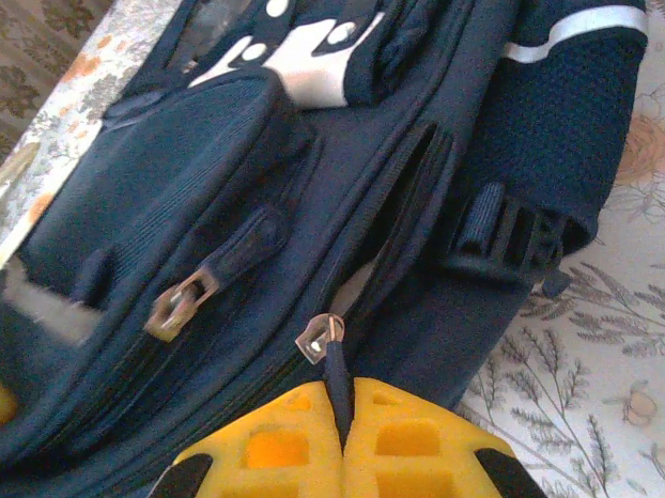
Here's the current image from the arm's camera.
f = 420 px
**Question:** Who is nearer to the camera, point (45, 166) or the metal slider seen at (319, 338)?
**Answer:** metal slider seen at (319, 338)

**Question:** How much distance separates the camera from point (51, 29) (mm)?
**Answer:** 579

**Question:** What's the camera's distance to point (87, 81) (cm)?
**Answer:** 50.8

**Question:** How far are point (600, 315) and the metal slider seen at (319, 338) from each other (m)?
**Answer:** 0.155

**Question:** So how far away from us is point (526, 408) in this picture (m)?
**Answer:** 0.189

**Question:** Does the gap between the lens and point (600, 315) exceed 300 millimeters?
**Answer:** no

